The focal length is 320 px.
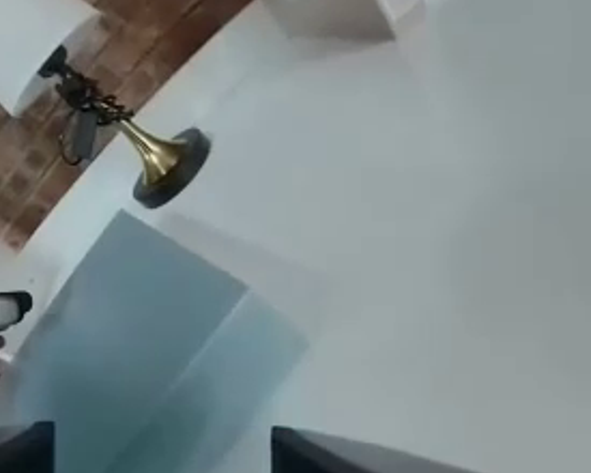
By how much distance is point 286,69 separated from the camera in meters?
0.432

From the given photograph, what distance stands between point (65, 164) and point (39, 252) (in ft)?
0.598

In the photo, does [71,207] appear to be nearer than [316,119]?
No

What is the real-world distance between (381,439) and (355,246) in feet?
0.366

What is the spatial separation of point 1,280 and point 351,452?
59.5cm

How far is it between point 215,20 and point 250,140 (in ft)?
1.013

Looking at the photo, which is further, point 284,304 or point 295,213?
point 295,213

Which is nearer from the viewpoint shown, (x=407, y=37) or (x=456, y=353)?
(x=456, y=353)

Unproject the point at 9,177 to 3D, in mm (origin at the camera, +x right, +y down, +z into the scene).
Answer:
(-524, -131, 454)

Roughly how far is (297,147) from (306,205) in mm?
78

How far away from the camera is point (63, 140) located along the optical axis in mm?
479

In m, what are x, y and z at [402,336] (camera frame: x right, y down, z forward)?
(0.054, 0.047, 0.164)

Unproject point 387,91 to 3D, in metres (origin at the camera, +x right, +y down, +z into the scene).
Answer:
(0.085, -0.124, 0.292)

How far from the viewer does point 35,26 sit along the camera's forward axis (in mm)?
213

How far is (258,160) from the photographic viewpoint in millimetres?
334

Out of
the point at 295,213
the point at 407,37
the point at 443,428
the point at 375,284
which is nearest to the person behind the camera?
the point at 443,428

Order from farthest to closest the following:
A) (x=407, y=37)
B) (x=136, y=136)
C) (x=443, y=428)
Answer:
(x=136, y=136) → (x=407, y=37) → (x=443, y=428)

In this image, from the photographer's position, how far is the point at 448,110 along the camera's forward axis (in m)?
0.242

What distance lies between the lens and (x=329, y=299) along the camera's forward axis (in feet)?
0.644

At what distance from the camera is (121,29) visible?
17.40 inches

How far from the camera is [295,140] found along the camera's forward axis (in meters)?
0.320

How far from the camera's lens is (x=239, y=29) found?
1.531ft

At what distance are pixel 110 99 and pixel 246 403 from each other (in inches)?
14.48
